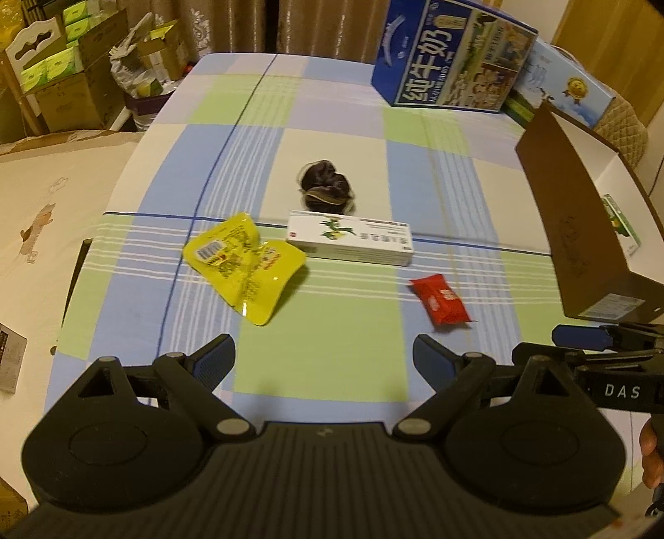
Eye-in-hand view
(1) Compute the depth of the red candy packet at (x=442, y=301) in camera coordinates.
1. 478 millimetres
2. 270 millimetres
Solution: 2.
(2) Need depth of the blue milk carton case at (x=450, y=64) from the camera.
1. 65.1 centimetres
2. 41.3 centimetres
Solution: 2.
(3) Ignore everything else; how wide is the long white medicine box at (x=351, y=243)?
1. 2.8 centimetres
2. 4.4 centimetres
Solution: 2.
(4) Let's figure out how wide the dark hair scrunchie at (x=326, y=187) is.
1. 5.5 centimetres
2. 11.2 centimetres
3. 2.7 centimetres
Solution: 1.
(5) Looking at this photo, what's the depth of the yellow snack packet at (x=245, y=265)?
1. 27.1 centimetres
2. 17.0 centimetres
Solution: 1.
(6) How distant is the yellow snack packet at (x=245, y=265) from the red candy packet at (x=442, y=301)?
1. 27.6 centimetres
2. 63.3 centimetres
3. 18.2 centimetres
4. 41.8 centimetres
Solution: 3.
